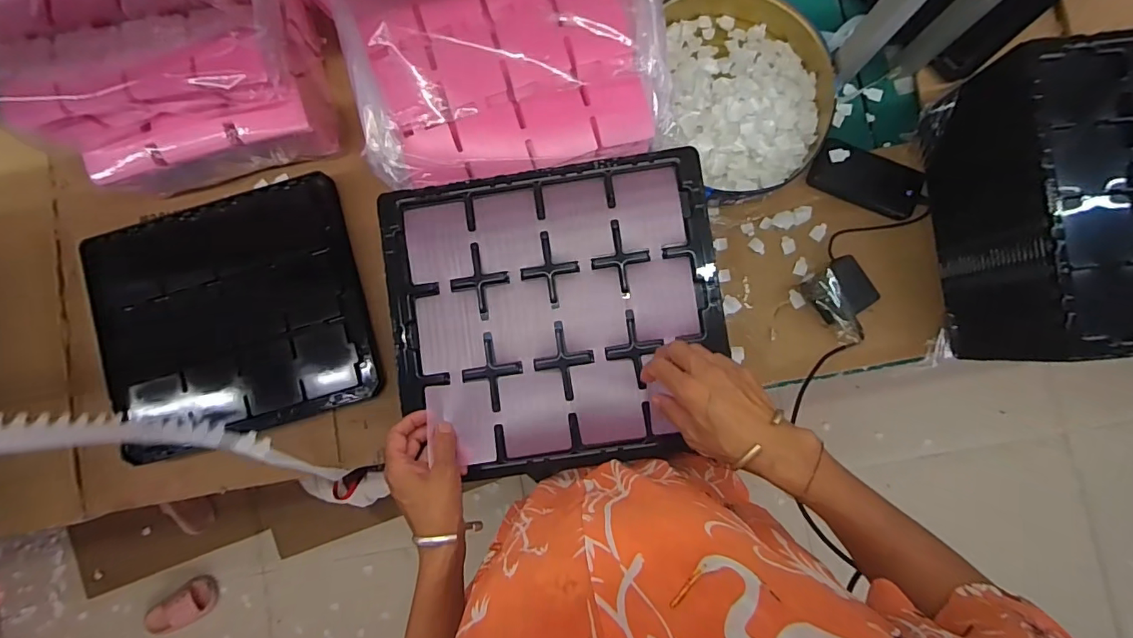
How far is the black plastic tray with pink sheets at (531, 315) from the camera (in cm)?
55.4
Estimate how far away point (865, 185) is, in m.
0.730
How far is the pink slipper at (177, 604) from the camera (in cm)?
141.1
